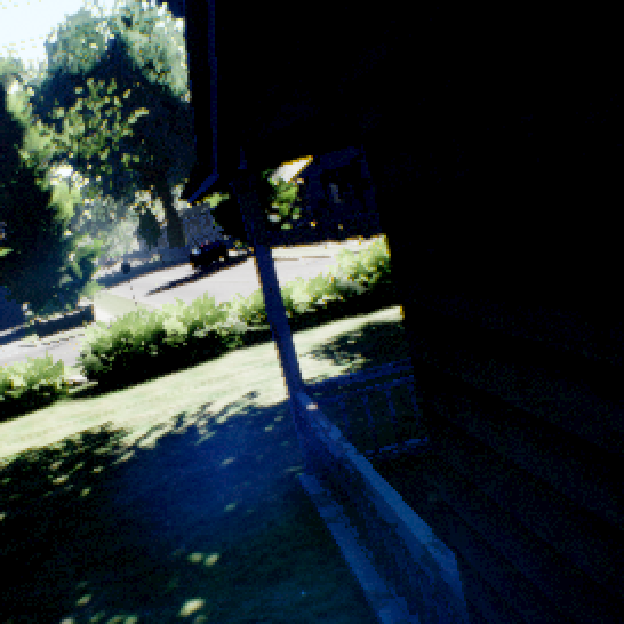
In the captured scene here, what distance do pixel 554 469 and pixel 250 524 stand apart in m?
5.98

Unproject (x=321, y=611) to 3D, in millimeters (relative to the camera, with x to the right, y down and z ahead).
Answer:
(52, 2429, 5959)

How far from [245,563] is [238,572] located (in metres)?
0.17

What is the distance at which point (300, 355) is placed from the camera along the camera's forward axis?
15947mm

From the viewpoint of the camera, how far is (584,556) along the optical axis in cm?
229

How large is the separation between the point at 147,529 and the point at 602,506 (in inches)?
274

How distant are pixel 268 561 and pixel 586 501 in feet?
17.2

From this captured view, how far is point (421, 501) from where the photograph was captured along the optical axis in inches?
292

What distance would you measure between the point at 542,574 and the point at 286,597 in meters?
4.07

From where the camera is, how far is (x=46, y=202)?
41.5 meters

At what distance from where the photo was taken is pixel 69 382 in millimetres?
18700

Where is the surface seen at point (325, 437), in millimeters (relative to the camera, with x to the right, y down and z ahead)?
(92, 1210, 7134)

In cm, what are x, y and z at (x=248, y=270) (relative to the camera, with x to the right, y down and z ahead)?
(-379, -228, 4179)

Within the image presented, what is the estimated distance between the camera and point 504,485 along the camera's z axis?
2.74 metres

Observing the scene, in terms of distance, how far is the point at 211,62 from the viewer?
3200 mm

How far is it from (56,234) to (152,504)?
112 feet

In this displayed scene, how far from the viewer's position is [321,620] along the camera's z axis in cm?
583

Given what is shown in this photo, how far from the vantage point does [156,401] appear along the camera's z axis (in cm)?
1469
